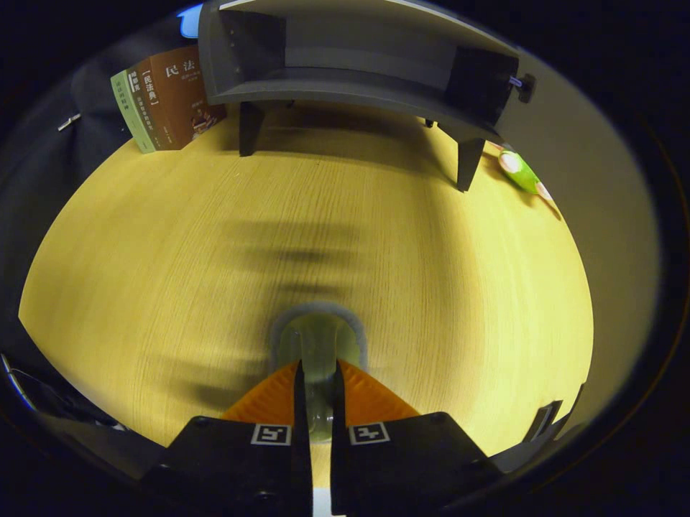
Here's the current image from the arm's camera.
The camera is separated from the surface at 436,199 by 0.275 m.
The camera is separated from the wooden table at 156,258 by 0.190 m.
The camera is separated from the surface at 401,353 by 0.180 m.
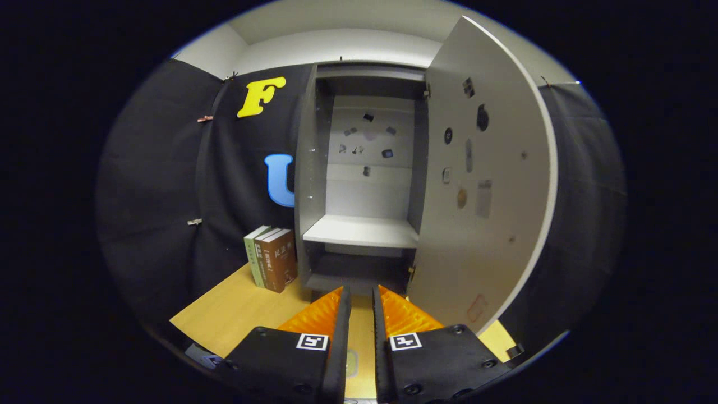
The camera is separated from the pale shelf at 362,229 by 0.577 m.
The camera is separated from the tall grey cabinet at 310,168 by 0.527 m.
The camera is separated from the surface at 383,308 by 0.101 m.
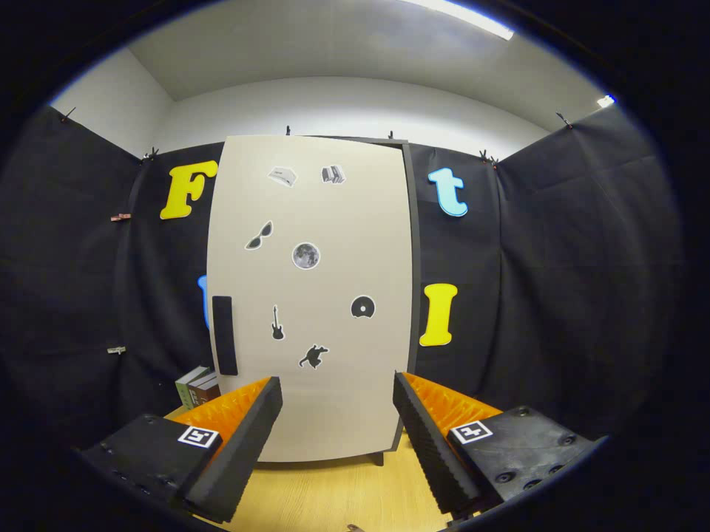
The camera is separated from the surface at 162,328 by 0.748 m.
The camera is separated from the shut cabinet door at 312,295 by 0.335 m.
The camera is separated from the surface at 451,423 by 0.081 m.
